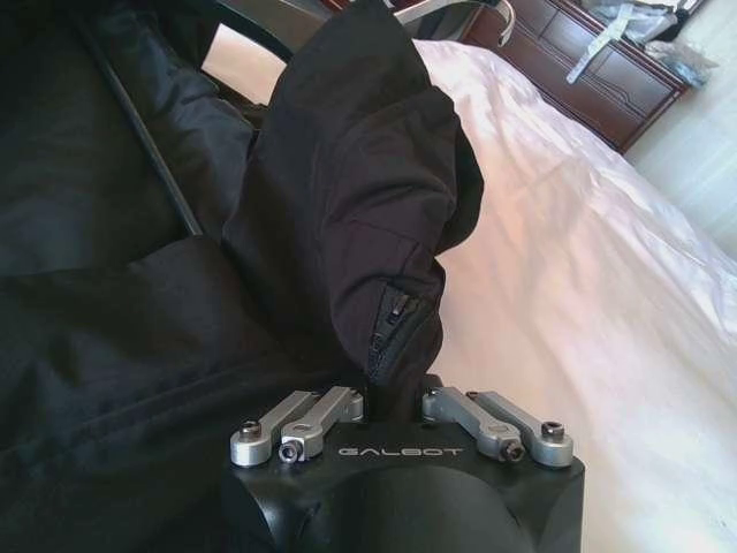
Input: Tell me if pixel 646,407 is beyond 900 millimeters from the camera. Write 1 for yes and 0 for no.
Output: 0
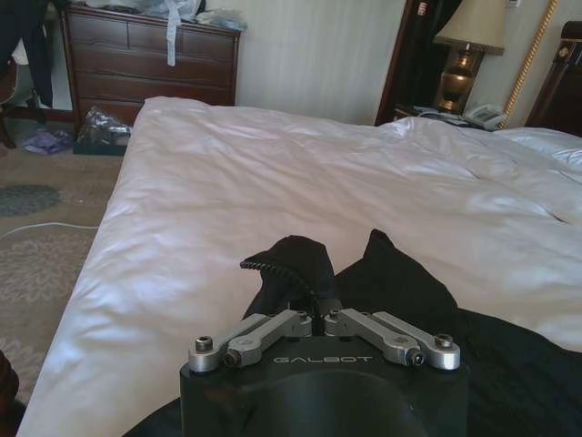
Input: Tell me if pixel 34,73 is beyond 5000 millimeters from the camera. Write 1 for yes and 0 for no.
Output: 0
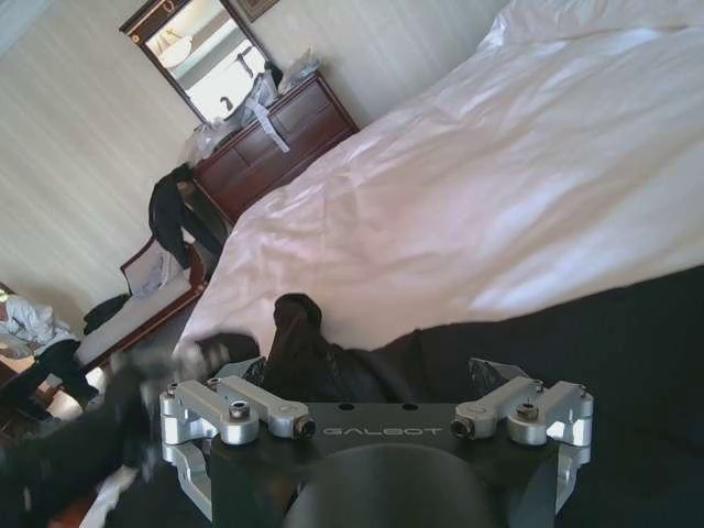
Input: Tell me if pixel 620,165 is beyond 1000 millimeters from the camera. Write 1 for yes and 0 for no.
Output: 0
